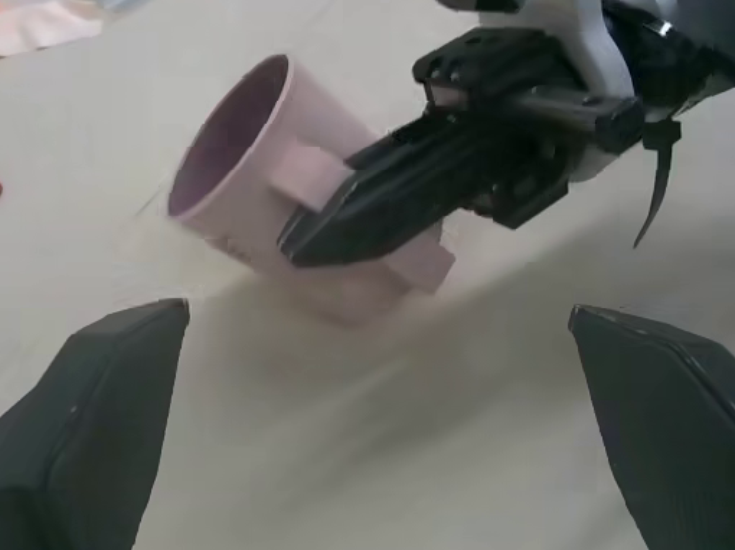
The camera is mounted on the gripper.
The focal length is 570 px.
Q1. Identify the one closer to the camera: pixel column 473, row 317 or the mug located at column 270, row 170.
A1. The mug located at column 270, row 170.

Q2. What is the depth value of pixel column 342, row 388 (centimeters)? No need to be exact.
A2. 25 cm.

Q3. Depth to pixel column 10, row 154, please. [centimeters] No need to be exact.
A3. 43 cm.

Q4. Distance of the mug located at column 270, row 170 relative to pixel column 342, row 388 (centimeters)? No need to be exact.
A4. 11 cm.

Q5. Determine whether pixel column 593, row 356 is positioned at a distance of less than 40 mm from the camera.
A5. No.

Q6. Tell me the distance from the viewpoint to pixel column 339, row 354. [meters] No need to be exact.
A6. 0.26 m.

